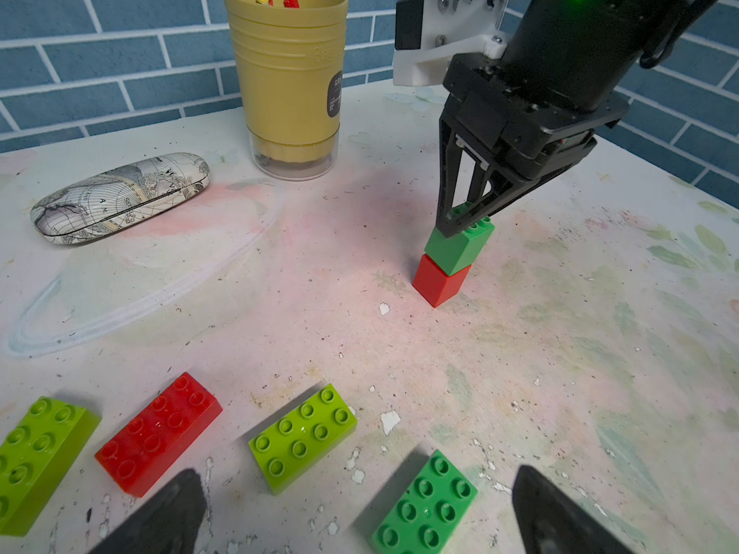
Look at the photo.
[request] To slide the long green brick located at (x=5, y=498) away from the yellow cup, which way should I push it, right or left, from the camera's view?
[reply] left
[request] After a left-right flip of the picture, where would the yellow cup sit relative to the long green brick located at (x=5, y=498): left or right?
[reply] left
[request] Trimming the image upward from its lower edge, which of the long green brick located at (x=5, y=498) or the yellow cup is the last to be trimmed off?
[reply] the yellow cup
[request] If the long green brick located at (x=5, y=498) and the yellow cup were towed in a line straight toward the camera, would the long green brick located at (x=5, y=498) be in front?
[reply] yes
